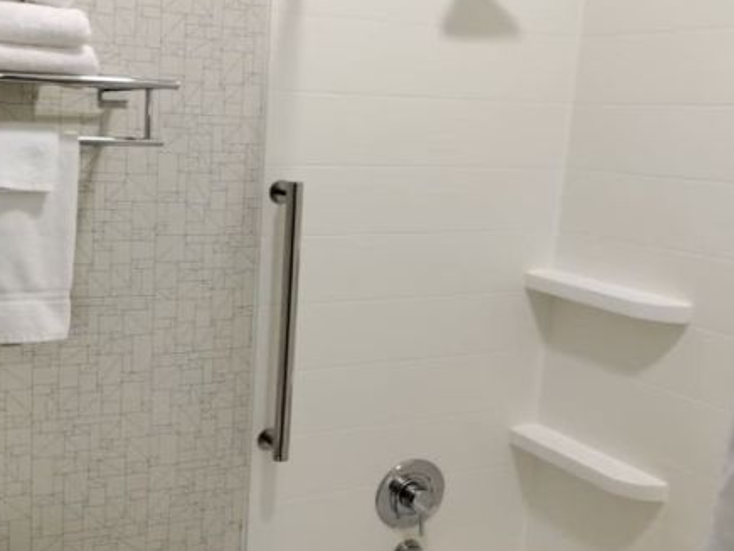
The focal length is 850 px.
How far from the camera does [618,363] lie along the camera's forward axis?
201 centimetres

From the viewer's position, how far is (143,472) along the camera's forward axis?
1.69 m

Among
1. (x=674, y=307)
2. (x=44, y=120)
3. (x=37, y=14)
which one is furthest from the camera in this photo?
(x=674, y=307)

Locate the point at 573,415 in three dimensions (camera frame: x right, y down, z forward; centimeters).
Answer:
(50, 34, 214)

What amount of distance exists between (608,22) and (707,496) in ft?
3.44

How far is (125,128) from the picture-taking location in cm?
155

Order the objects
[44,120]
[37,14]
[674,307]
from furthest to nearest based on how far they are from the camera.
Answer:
[674,307], [44,120], [37,14]

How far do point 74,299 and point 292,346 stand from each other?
17.3 inches

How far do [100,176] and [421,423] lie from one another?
3.17ft

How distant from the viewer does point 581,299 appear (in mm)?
1990

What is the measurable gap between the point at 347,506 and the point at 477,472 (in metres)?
0.38

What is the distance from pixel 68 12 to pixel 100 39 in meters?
0.22

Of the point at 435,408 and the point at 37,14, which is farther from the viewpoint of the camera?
the point at 435,408

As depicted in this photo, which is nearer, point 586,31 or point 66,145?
point 66,145

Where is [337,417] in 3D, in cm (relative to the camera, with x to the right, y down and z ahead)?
(-7, 32, 191)

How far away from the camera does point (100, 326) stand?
159 centimetres

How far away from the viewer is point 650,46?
1897 mm

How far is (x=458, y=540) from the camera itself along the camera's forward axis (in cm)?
218

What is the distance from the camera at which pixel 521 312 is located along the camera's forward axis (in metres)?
2.15

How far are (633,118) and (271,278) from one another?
87 centimetres

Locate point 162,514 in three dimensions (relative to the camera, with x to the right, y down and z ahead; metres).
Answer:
(-0.42, 0.49, 1.72)

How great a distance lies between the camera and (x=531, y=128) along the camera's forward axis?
2047 millimetres
